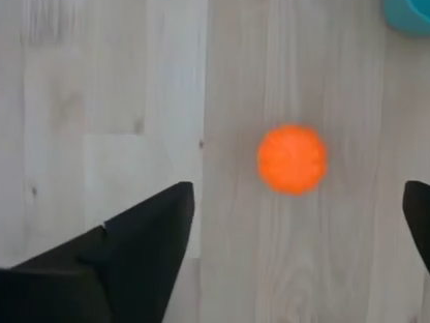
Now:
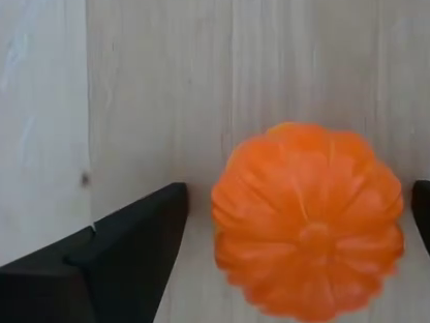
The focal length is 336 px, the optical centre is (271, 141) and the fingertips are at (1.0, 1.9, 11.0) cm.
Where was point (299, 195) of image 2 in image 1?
[292, 150]
